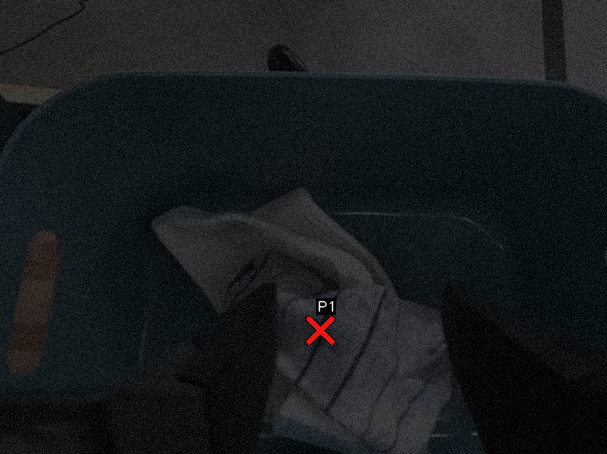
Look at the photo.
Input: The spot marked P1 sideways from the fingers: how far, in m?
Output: left: 0.015
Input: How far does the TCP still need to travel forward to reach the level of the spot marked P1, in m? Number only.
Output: 0.083
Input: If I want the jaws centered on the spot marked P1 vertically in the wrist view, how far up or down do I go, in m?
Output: down: 0.067
